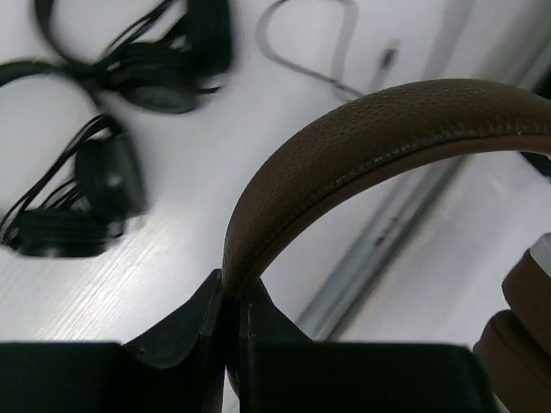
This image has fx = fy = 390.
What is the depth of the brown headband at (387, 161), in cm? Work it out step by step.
Physical span ≈ 8.6 cm
Endpoints: (228, 228), (540, 98)
Span in the image = √((540 − 228)² + (228 − 98)²) = 338 px
Depth = focal length × physical span / span in the image = 390 × 8.6 / 338 = 9.9 cm
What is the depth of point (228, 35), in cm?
29.5
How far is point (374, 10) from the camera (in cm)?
36.9
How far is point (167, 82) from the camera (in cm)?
28.9
